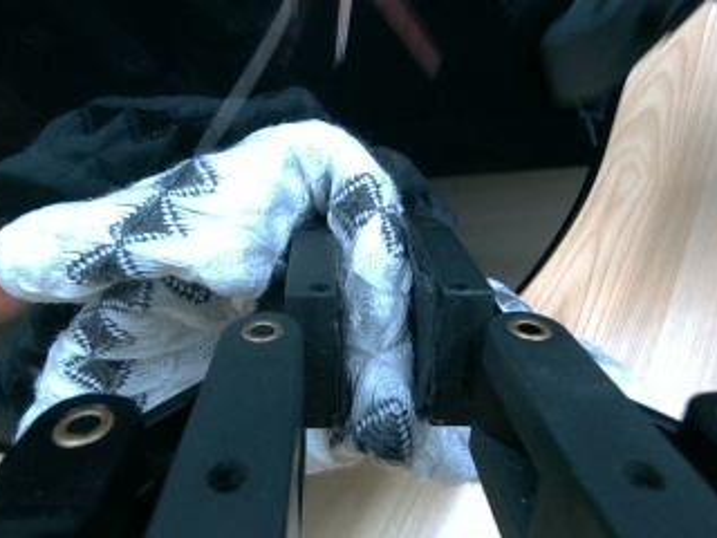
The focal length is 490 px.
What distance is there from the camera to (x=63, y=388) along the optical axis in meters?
0.090

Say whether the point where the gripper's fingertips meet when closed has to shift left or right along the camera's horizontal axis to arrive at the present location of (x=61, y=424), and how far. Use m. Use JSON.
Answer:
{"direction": "left", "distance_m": 0.035}

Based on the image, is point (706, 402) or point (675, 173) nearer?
point (706, 402)

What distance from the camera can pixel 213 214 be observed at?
8.5 centimetres

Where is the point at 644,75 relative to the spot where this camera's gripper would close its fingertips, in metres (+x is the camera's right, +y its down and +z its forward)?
(0.176, -0.115, 0.199)

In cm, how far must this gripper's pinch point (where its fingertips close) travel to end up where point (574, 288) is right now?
15.0

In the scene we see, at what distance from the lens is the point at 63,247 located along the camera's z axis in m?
0.078

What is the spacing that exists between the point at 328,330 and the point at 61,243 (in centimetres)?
4.6

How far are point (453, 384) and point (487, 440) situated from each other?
0.034 feet

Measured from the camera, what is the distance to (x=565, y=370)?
0.067m

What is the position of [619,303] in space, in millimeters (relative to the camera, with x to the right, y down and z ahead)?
(114, 15, 218)

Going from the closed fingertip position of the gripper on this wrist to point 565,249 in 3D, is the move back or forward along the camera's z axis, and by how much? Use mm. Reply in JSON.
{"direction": "forward", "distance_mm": 124}

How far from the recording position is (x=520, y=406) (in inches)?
2.48

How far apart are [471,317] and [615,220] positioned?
0.196 m

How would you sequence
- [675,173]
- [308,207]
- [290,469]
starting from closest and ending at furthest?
[290,469] → [308,207] → [675,173]

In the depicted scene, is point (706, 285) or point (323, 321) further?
point (706, 285)

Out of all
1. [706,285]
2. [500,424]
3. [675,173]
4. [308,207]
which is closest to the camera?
[500,424]

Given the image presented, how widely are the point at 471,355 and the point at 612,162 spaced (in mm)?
226

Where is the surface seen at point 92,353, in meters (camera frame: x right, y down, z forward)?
(-0.052, 0.016, 0.092)

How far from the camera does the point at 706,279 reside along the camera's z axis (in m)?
0.227

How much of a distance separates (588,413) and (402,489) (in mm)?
129

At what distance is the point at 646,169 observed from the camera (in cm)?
26.3

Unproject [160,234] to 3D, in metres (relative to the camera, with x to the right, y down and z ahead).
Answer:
(-0.034, -0.006, 0.083)

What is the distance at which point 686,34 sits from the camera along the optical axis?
0.331 m

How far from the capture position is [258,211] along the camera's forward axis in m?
0.089

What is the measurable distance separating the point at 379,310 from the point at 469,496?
11.8 cm

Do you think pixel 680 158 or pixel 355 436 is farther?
pixel 680 158
